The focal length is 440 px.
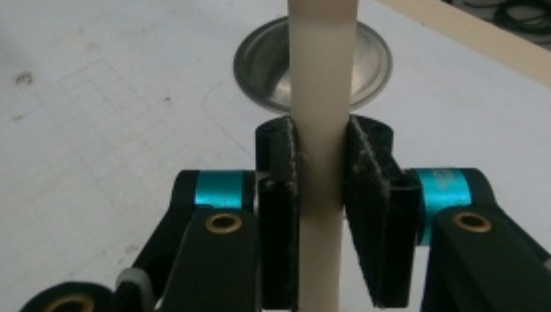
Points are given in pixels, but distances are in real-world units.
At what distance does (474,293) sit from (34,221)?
1.089 feet

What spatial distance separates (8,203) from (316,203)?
0.999ft

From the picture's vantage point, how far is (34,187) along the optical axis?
338 mm

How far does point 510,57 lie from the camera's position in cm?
39.7

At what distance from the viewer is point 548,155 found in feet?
1.057

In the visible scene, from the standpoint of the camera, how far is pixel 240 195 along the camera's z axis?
3.28 inches

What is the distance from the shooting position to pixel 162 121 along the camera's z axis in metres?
0.372

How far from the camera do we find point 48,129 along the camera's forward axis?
0.377 m

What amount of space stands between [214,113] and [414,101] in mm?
171

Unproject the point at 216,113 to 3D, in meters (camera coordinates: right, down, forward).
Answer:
(-0.051, -0.037, 0.374)

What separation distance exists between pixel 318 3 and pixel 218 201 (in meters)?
0.043

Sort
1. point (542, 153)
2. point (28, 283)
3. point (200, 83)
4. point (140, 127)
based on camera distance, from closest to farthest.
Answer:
point (28, 283), point (542, 153), point (140, 127), point (200, 83)

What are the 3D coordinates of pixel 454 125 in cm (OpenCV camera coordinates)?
(14.3, -2.5, 34.7)

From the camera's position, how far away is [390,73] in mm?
385

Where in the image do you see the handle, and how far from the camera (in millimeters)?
(322, 99), 96 millimeters

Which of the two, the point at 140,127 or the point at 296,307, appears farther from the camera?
the point at 140,127

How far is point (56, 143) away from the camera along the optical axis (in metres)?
0.366
